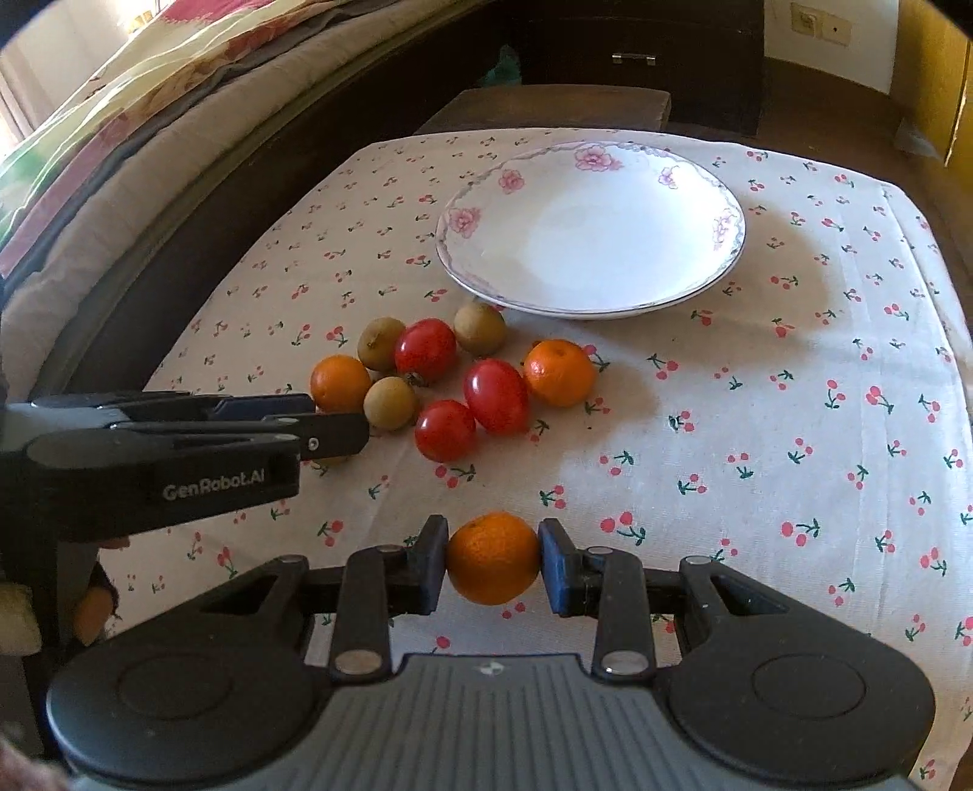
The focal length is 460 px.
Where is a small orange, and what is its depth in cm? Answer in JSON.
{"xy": [494, 553], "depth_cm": 12.2}
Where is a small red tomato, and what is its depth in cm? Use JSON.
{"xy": [494, 391], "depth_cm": 20.1}
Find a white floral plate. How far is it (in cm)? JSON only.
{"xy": [569, 229], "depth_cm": 27.1}
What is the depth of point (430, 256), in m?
0.295
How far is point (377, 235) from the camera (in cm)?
32.4
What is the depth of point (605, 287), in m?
0.237
